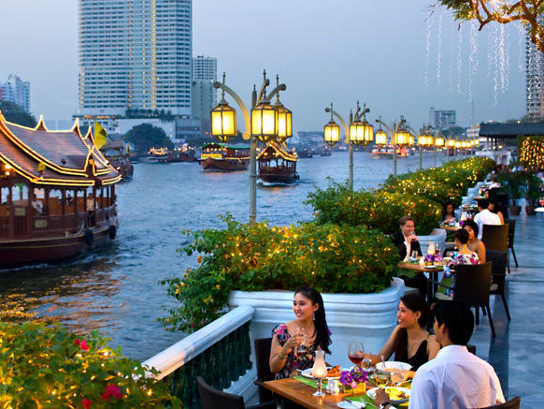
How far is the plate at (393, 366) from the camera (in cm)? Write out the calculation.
Endpoints: (375, 366), (412, 366)
Actual size ≈ 24.7 cm
Apparent size = 412 - 375 = 37 px
Focal length ≈ 730 px
Distance = focal length · actual size / apparent size = 730 · 24.7 / 37 = 487.3 cm
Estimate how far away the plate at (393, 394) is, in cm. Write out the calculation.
Endpoints: (365, 393), (408, 396)
Actual size ≈ 26.3 cm
Apparent size = √((408 - 365)² + (396 - 393)²) = 43 px
Distance = focal length · actual size / apparent size = 730 · 26.3 / 43 = 446.5 cm
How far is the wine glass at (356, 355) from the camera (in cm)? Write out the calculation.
Endpoints: (356, 341), (356, 366)
Actual size ≈ 15.9 cm
Apparent size = 366 - 341 = 25 px
Distance = focal length · actual size / apparent size = 730 · 15.9 / 25 = 464.3 cm
